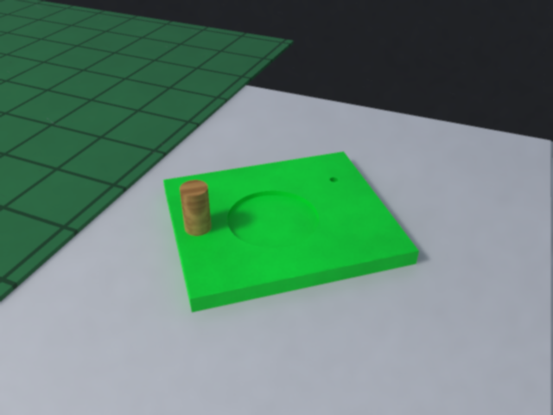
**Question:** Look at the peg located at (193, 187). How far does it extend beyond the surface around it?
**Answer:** 2.5 cm

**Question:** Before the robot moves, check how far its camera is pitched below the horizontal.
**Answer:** 37 deg

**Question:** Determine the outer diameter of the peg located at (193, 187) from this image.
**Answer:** 1.4 cm

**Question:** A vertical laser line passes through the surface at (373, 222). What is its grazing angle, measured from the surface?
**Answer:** 90 deg

